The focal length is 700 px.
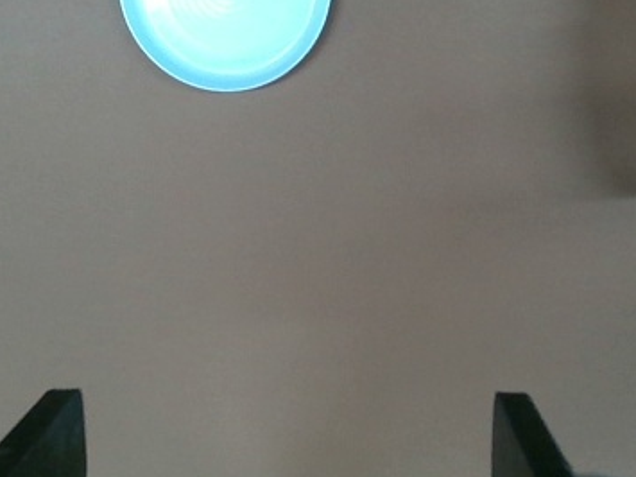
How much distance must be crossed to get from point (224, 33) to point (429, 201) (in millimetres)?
241

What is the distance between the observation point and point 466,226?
64.9 cm

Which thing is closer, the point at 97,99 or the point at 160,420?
the point at 97,99

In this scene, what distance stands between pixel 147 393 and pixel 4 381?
14.4 cm

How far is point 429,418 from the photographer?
2.313ft

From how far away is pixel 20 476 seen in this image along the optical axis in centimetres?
12.6

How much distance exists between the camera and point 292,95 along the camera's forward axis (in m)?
0.622

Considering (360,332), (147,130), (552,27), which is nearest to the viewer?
(552,27)

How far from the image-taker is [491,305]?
2.198 ft

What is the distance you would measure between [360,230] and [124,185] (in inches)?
8.86

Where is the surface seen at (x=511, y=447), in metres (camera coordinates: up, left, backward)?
(-0.040, -0.038, -0.139)

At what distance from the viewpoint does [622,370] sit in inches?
26.91

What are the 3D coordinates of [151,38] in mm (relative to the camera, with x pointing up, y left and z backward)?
(176, 147, -601)

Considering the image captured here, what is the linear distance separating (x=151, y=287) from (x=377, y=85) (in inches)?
11.36

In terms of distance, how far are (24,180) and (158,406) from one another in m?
0.257

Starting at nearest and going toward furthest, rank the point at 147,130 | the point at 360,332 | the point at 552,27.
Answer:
1. the point at 552,27
2. the point at 147,130
3. the point at 360,332

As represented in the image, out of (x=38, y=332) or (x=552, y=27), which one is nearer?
(x=552, y=27)

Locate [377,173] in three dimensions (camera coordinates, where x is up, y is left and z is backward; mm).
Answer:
(61, -55, -639)

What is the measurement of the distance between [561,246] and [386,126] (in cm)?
20.1

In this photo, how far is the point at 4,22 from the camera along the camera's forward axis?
61.3cm

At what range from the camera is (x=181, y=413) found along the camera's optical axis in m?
0.714

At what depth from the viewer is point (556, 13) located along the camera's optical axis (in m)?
0.593

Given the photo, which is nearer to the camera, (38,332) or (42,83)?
(42,83)
